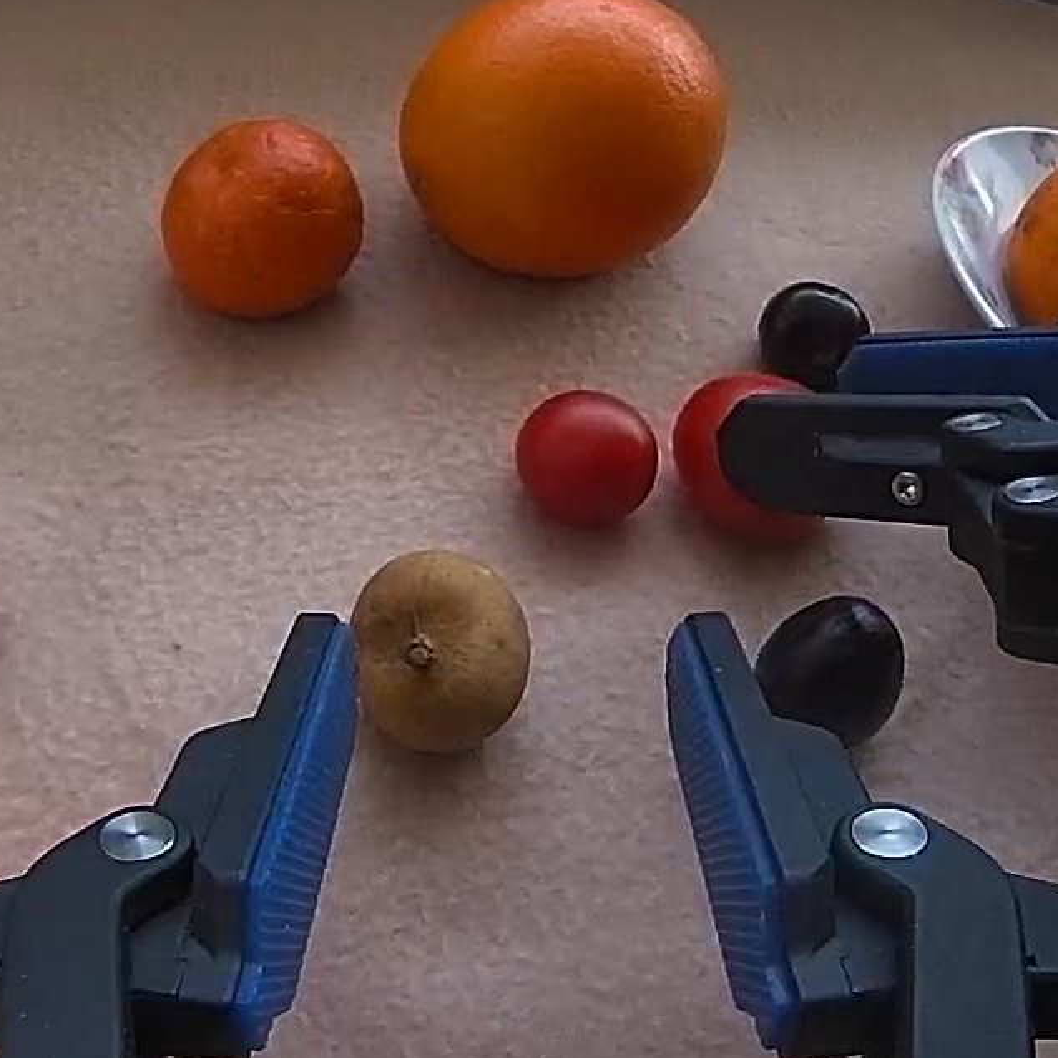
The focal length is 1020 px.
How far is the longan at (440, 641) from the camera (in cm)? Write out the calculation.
Physical span: about 2.9 cm
Endpoints: (431, 550), (453, 755)
Span in the image = sqrt((453 - 431)^2 + (755 - 550)^2) = 206 px
Distance = focal length * physical span / span in the image = 1020 * 2.9 / 206 = 14.4 cm
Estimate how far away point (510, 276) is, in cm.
22.6
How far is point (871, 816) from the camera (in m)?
0.078
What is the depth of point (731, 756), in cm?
8.8
